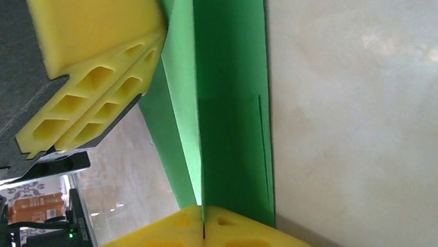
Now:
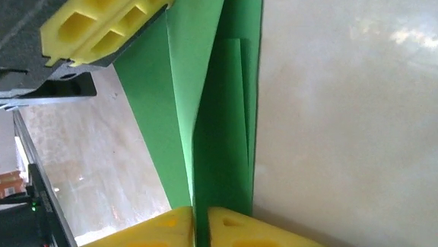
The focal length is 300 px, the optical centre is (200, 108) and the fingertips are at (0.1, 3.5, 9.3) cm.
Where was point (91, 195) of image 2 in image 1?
[123, 226]
